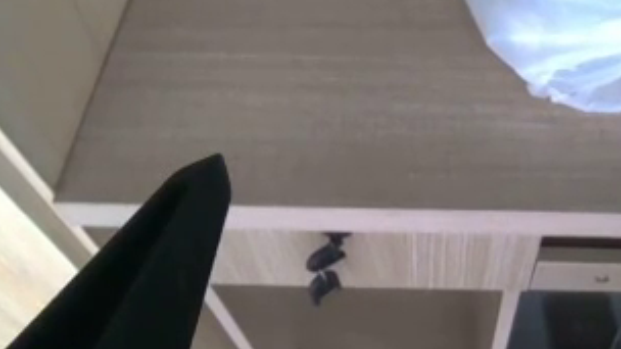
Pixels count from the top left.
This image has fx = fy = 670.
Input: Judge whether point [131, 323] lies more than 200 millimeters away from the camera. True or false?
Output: false
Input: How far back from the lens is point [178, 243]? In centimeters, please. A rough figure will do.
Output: 11 centimeters
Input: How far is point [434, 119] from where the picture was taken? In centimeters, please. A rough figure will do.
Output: 46 centimeters
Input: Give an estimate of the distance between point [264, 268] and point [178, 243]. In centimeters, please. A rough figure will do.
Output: 42 centimeters
